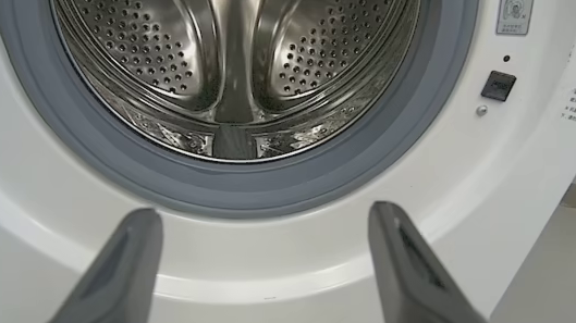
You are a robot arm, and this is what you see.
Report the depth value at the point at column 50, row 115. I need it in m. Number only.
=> 0.357
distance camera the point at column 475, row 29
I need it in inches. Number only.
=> 14.4
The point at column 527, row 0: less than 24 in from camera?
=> yes
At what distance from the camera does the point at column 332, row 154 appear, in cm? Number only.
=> 42.5
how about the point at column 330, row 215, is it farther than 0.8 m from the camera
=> no
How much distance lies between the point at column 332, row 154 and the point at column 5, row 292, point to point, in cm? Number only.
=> 27.3
